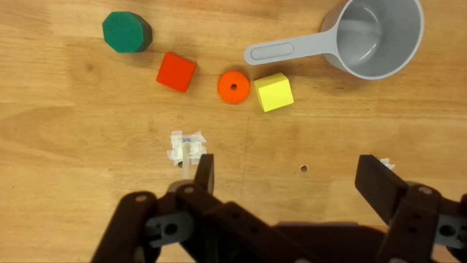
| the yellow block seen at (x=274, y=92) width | 0.037 metres. |
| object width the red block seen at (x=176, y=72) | 0.033 metres. |
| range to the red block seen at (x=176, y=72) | 0.274 metres. |
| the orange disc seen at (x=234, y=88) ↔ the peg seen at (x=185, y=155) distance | 0.101 metres. |
